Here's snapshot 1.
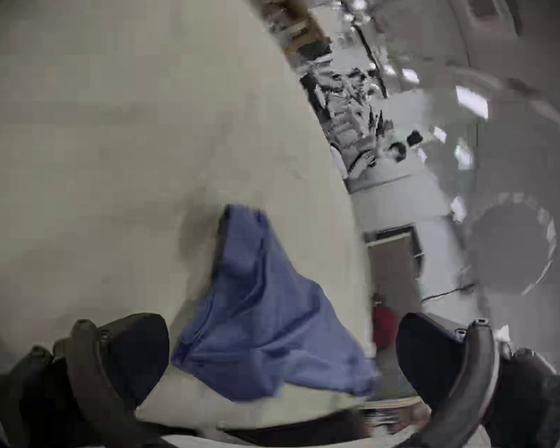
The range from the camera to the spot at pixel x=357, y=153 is 256 centimetres.
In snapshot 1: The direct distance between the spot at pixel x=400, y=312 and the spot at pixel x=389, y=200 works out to 254 centimetres.
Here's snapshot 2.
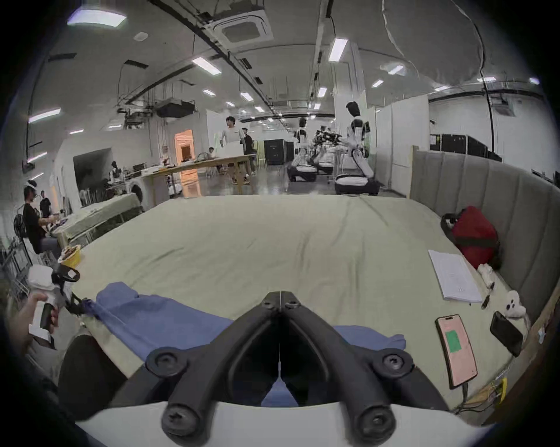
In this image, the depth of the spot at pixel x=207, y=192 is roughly 378 centimetres.
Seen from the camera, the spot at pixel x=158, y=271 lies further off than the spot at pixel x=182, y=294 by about 7 centimetres.
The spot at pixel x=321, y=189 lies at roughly 306 centimetres from the camera.
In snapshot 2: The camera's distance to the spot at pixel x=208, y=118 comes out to 570 centimetres.
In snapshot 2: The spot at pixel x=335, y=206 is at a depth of 85 centimetres.
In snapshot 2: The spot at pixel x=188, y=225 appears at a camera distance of 73 centimetres.
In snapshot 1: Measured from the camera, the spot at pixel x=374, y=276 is 128 centimetres away.
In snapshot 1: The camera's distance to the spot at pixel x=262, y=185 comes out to 25 centimetres.
